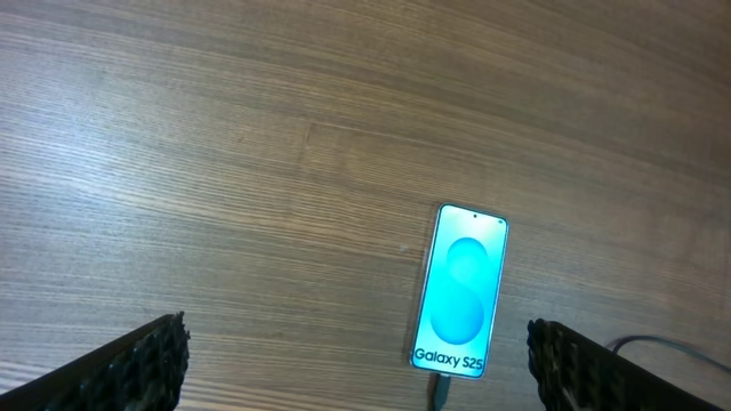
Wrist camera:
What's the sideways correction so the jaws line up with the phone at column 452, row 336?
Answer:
About 7.6 centimeters to the right, I think.
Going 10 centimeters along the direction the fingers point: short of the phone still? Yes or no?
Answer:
yes
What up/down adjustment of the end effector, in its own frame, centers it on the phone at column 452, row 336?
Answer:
You'd move 17.2 centimeters down.
